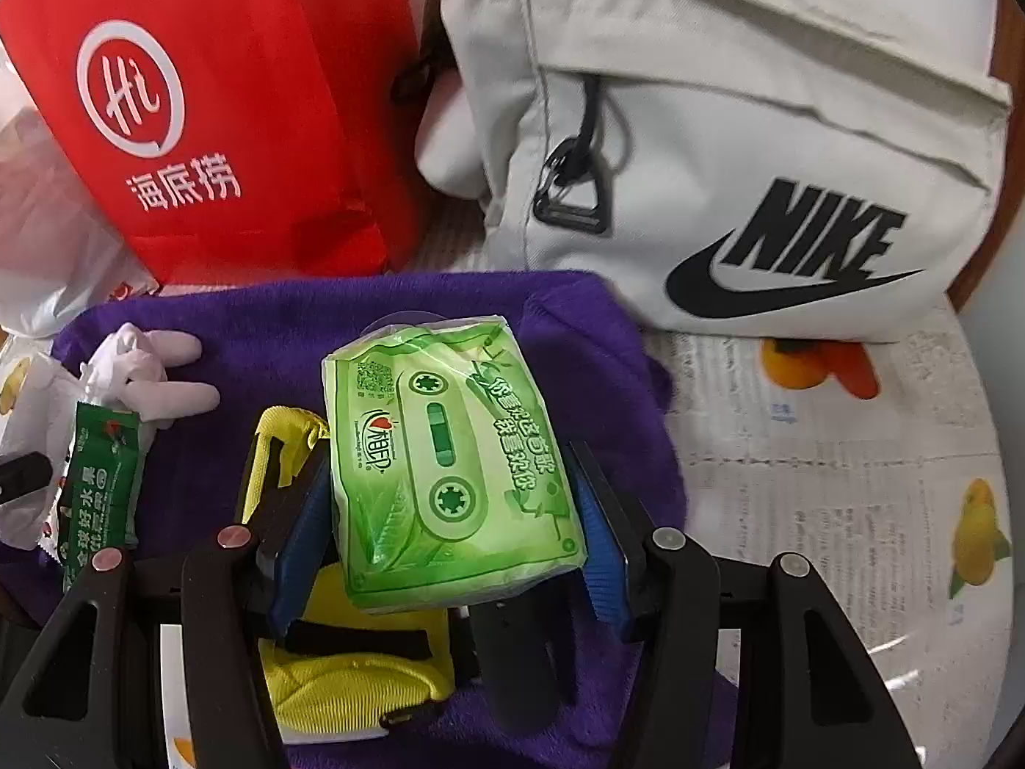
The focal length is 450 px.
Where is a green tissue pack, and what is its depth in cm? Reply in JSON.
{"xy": [456, 508], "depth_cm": 9.2}
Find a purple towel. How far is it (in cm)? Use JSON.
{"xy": [268, 339], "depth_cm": 23.3}
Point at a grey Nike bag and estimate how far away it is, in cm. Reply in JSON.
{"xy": [721, 134], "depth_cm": 13.1}
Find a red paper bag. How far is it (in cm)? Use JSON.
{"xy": [207, 34], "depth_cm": 13.8}
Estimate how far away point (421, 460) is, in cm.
9.9
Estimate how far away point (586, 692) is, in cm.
10.1
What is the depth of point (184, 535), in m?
0.18
